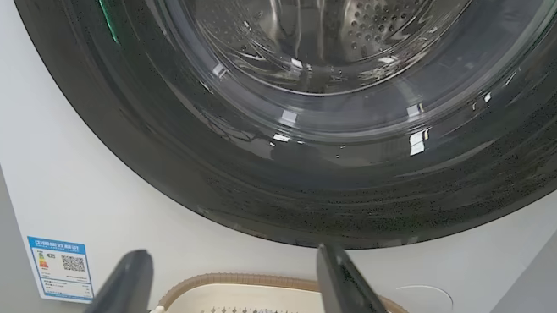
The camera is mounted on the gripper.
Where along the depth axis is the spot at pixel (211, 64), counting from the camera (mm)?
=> Roughly 353 millimetres
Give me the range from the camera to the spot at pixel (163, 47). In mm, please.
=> Roughly 325 millimetres
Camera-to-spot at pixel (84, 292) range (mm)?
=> Roughly 491 millimetres
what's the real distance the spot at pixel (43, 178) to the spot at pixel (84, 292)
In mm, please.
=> Roughly 177 millimetres
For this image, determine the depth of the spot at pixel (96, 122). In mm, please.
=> Roughly 330 millimetres
